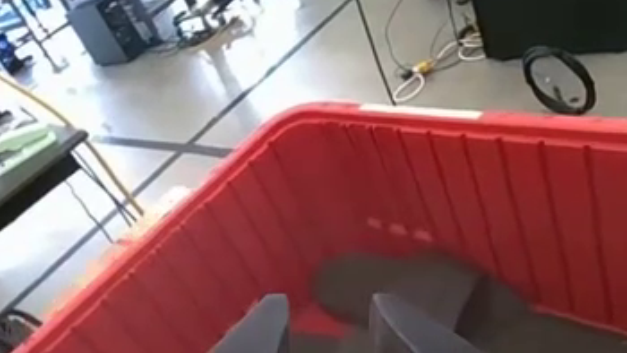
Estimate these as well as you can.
Is the spot at <122, 147> less than 500cm out from the lens?
yes
What distance separates the spot at <156, 88> from the camera? Measure in centimeters. Just the number.
419
Has the spot at <140, 171> got more than 800cm of space between it and the camera?
no
Estimate the camera's range to the spot at <301, 334>. Measure in centimeters. Just the number.
56
From where this photo was taken, how far away is the spot at <137, 135>? Measure in centimeters. Just the number.
365
